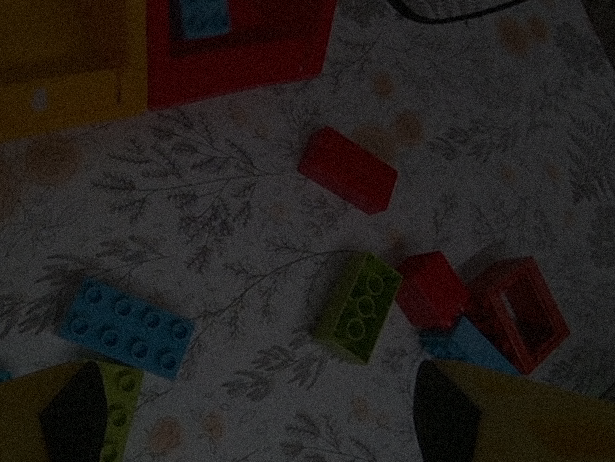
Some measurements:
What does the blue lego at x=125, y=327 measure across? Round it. 3 cm
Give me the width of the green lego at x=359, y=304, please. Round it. 4 cm
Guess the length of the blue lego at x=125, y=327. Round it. 6 cm
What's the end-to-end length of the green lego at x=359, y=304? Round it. 7 cm
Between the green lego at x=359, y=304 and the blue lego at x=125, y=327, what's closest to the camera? The blue lego
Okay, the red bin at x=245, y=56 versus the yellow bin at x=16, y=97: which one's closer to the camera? The yellow bin
